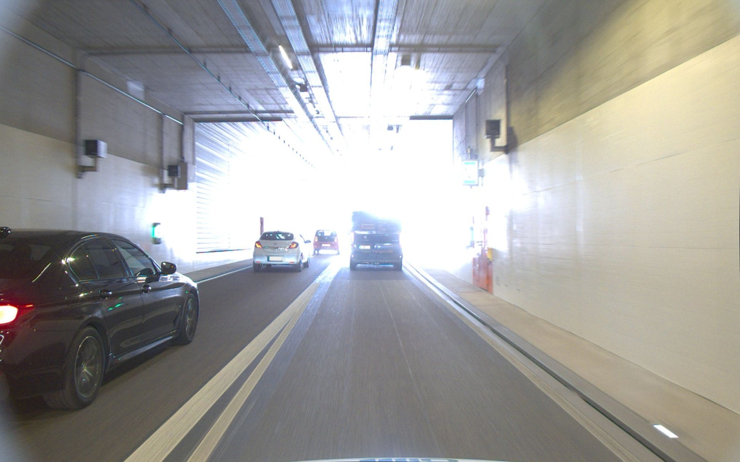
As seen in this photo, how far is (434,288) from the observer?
15821mm

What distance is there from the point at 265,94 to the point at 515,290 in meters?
8.80

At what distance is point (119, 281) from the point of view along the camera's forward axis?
6.13m

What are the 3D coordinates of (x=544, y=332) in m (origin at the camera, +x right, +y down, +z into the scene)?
(2.44, 1.45, 9.01)

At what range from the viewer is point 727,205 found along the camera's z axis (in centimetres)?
539

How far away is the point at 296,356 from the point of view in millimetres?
7544

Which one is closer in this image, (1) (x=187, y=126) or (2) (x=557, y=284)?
(2) (x=557, y=284)

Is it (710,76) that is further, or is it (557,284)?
(557,284)

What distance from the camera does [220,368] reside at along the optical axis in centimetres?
688

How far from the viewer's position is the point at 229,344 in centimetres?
832

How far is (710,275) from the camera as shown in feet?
18.5

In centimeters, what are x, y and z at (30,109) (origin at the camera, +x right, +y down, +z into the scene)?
(-608, -198, 1096)

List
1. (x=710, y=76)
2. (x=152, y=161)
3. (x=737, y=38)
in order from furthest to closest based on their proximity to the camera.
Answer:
(x=152, y=161) > (x=710, y=76) > (x=737, y=38)

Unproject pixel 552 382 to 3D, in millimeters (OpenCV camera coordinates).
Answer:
(1776, 1489, 6276)

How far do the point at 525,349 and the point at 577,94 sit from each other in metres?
3.61

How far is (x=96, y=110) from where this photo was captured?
13.6 m

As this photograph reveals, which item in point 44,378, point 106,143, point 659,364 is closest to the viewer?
point 44,378

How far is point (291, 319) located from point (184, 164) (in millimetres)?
10288

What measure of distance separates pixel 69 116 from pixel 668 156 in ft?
36.0

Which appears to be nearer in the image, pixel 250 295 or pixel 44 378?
pixel 44 378

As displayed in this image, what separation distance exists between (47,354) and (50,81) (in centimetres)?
863

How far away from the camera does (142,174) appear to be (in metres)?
16.2

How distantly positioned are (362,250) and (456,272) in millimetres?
3755
